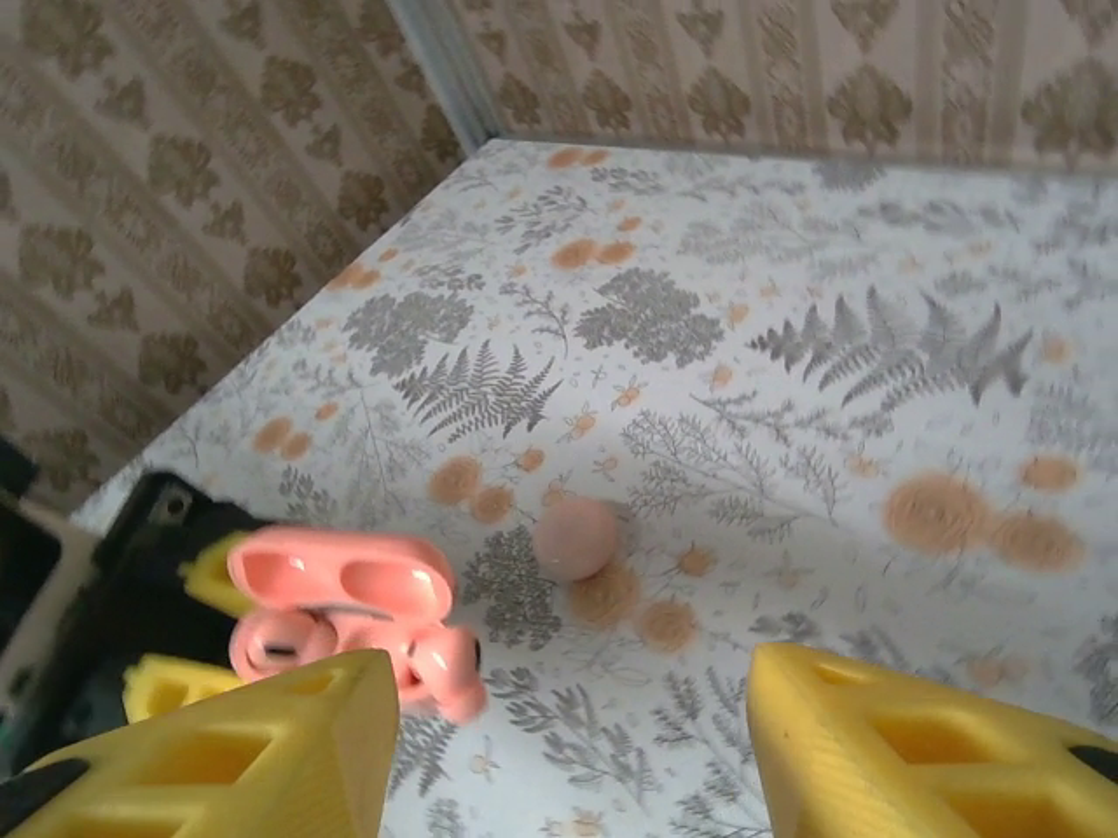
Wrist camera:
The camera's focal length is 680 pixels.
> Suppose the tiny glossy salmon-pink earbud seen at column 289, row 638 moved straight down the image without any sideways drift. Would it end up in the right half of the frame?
No
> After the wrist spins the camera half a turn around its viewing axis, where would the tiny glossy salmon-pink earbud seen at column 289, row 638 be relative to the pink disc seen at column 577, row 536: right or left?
Right
